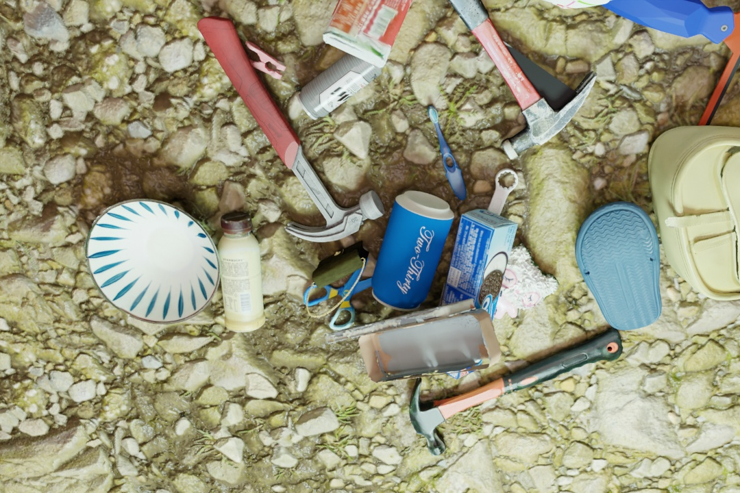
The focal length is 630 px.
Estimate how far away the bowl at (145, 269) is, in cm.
85.1
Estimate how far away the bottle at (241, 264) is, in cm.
86.4
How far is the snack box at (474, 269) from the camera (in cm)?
84.2
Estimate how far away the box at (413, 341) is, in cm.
82.4
